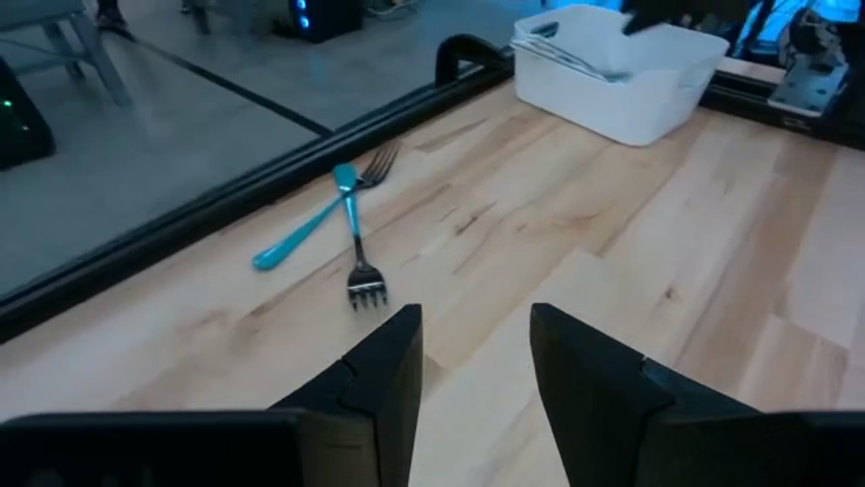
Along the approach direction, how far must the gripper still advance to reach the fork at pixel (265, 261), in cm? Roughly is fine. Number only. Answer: 21
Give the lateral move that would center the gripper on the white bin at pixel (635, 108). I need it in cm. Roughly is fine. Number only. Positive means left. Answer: -18
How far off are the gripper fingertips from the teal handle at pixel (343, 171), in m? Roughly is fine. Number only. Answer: 0.33
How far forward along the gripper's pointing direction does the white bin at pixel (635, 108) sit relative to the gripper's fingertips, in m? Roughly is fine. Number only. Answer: 0.35
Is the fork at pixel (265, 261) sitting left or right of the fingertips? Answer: left
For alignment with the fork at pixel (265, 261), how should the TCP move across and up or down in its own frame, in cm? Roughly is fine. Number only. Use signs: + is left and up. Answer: 14, -7
